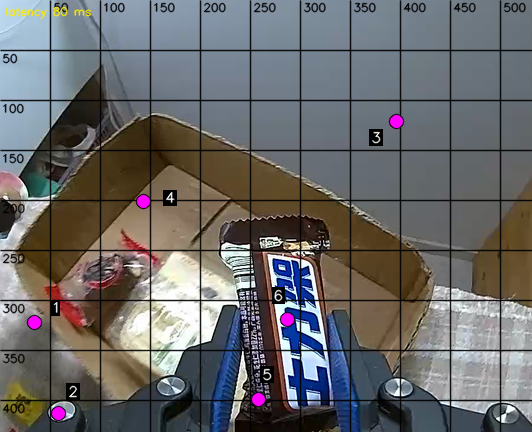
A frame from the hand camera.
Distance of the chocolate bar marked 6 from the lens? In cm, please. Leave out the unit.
11.4

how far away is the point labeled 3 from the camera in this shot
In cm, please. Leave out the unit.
63.1

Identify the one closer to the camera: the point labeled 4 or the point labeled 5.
point labeled 5

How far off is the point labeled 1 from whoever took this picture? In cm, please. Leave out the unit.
26.1

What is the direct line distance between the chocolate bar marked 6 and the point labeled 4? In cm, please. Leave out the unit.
22.9

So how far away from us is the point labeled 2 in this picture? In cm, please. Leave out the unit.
6.2

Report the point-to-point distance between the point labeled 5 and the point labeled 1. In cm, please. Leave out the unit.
25.8

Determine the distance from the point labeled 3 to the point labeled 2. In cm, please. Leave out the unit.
67.6

